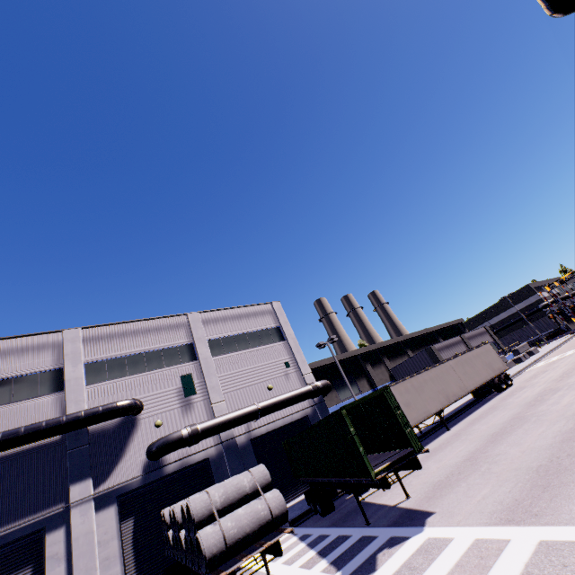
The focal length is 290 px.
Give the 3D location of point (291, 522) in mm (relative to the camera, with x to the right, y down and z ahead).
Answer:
(200, 11613, 14211)

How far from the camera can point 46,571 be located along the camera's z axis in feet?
42.7

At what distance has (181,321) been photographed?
23.0 m

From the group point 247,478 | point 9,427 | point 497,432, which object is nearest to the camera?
point 247,478

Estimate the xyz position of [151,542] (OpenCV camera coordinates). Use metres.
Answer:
(-7.18, 13.44, 15.17)

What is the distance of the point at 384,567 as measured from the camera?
697cm

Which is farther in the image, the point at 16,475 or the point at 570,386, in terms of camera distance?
the point at 570,386

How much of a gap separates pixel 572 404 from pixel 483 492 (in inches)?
305

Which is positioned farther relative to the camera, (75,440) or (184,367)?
(184,367)

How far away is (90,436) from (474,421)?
75.8 ft

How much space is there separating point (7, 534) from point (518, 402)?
27.8 m

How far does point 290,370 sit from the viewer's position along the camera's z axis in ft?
80.3

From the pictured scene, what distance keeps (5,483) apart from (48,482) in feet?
5.63

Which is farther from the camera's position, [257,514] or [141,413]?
[141,413]

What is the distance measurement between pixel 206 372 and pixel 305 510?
35.4 feet

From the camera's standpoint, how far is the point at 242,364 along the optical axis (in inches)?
904

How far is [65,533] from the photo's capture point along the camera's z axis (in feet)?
45.7

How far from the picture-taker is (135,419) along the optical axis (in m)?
17.8

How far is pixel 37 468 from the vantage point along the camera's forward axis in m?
14.8

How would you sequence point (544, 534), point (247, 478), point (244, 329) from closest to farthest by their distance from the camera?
point (544, 534) → point (247, 478) → point (244, 329)

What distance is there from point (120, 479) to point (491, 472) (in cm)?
1780

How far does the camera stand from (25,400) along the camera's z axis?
16219 millimetres

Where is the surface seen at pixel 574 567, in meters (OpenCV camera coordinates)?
(4.50, 4.39, 4.51)
